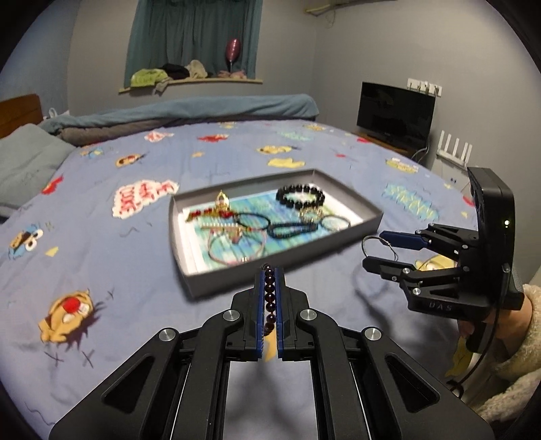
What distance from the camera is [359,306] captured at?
0.659 feet

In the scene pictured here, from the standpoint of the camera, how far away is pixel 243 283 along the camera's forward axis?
22.0 cm

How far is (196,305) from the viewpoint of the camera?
7.71 inches

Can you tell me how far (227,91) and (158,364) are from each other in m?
2.50

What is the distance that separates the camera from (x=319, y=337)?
64 millimetres

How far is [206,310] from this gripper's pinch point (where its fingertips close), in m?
0.10

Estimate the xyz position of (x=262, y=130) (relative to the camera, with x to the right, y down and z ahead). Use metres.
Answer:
(-0.037, -0.430, 0.896)

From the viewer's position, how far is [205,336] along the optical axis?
0.06 metres

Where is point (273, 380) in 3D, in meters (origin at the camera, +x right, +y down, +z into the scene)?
(0.002, 0.133, 0.140)

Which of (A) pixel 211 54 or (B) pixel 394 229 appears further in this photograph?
(A) pixel 211 54

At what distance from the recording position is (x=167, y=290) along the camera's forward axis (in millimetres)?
207

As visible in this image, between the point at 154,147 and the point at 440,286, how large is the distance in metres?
0.85

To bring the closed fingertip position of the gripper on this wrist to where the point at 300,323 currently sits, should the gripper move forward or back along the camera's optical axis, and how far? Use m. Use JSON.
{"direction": "back", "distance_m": 0.056}

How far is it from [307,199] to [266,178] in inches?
3.40

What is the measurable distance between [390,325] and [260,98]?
1356mm

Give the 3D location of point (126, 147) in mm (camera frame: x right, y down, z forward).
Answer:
(-579, -306, 653)

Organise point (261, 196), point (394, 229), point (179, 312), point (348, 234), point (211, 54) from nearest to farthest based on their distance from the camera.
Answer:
point (179, 312)
point (348, 234)
point (394, 229)
point (261, 196)
point (211, 54)

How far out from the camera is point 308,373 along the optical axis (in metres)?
0.15

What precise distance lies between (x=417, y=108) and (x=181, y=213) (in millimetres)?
1642

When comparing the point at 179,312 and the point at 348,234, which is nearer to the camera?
the point at 179,312

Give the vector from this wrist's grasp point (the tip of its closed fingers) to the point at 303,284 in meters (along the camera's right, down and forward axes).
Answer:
(0.037, 0.033, 0.094)

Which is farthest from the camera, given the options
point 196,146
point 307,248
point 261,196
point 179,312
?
point 196,146

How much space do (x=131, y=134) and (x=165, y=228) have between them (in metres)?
0.93

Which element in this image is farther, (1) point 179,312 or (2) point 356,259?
(2) point 356,259

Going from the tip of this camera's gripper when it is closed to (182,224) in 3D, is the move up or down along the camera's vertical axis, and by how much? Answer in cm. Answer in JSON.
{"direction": "up", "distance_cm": 3.3}

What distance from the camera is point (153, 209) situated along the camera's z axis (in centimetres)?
33.1

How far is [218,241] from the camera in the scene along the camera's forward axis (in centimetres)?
27.9
